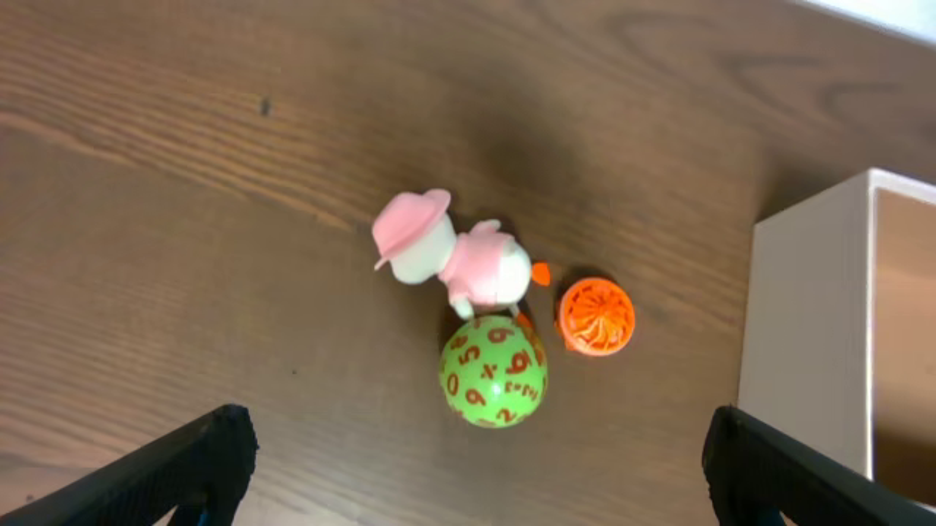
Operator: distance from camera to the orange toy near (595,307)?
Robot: That's 32.0 cm.
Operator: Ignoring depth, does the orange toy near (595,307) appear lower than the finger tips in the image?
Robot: No.
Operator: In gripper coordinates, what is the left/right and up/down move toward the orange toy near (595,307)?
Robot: Go 8.4 cm to the right and 9.5 cm down.
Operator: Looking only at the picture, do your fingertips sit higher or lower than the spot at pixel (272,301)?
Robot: In the picture, the fingertips appear lower than the spot at pixel (272,301).
